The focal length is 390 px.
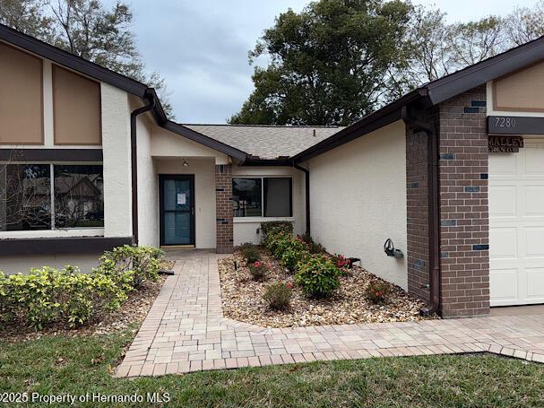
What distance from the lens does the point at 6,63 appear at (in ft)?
23.4

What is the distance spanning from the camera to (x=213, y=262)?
9.56 m

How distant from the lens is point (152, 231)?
10.3 metres

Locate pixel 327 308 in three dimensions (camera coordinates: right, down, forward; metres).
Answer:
(0.79, 1.48, 5.58)

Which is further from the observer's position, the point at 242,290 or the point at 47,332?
the point at 242,290

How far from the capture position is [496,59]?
15.9 feet

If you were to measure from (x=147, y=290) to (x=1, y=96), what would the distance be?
4.43 meters

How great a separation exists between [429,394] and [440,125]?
322 cm

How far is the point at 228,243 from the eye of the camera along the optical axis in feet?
36.0

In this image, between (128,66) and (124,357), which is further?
(128,66)

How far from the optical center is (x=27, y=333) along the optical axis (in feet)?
15.4

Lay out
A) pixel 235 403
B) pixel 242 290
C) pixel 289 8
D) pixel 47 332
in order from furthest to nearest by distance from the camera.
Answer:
pixel 289 8 → pixel 242 290 → pixel 47 332 → pixel 235 403

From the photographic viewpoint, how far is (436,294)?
5.08 metres

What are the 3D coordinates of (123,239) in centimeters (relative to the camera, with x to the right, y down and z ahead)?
(-274, 66, 726)

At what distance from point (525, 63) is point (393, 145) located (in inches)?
79.6

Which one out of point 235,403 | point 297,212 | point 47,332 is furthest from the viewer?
point 297,212

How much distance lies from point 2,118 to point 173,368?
242 inches

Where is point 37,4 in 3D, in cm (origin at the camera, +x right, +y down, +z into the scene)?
(-1260, -1068, 2107)

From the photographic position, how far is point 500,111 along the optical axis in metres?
5.11

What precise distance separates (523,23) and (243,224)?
21.0 m

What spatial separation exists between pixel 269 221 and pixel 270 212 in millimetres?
373

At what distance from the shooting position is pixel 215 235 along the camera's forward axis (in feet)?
39.6

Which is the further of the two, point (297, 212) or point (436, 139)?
point (297, 212)
